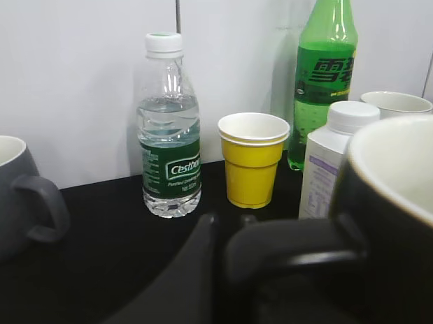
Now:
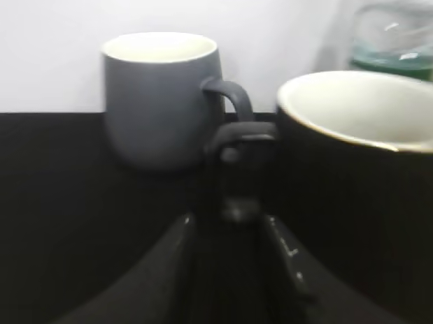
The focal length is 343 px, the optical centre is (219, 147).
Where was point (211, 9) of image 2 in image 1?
[25, 104]
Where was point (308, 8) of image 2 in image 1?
[115, 95]
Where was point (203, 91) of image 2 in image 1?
[15, 189]
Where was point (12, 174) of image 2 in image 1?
out of view
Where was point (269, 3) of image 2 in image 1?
[79, 94]
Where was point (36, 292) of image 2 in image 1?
out of view
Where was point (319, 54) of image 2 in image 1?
[133, 128]
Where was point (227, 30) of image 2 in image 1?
[45, 119]
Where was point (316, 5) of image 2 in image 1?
[121, 93]
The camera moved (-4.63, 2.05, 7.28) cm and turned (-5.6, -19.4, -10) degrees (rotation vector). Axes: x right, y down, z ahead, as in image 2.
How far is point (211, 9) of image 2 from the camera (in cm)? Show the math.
Match in image 1: (25, 104)
Lens distortion: small
Without the rotation = (25, 104) rotated by (5.6, 19.4, 10) degrees = (167, 56)
Parallax in y = 56 - 9 = 47 px
Pixels from centre = 56 - 147 = -91 px
Depth = (focal length · move down - pixels from centre · move ahead) / parallax = (343 · 2.05 - (-91) · 7.28) / 47 = (703.15 - (-662.48)) / 47 = 1365.63 / 47 = 29.1 cm
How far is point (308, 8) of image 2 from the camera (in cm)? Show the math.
Match in image 1: (115, 95)
Lens distortion: small
Without the rotation = (115, 95) rotated by (5.6, 19.4, 10) degrees = (246, 56)
Parallax in x = 246 - 308 = -62 px
Pixels from centre = 246 - 219 = 27 px
Depth = (focal length · move right - pixels from centre · move ahead) / parallax = (343 · (-4.63) - 27 · 7.28) / (-62) = (-1588.09 - 196.56) / (-62) = -1784.65 / (-62) = 28.8 cm
